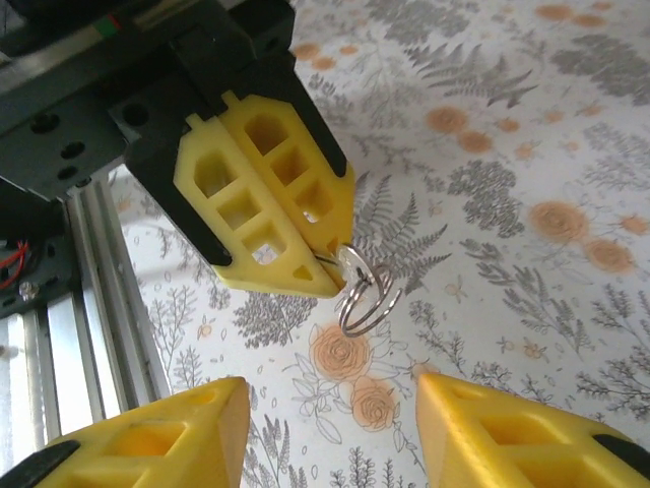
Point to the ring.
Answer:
[366, 291]

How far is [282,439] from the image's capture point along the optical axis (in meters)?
0.241

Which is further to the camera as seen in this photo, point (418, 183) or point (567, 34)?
point (567, 34)

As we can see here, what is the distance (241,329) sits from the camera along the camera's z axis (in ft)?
0.944

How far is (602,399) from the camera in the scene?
0.757 feet

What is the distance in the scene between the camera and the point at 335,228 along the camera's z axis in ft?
0.392

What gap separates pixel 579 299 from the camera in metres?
0.267

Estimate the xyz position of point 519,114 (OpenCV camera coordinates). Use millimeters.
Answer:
(185, -124, 379)

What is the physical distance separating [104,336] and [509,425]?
308 mm

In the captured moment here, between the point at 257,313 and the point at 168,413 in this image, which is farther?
the point at 257,313

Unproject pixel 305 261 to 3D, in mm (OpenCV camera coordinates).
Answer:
(-7, 5, 116)

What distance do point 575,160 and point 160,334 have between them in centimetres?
36.8

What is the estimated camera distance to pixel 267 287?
4.47 inches

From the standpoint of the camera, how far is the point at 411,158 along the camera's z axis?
0.365 m

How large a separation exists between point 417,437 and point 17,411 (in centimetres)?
27.2

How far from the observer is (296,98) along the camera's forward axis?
0.111 meters

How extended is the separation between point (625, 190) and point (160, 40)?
1.157 ft

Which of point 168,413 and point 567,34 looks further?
point 567,34
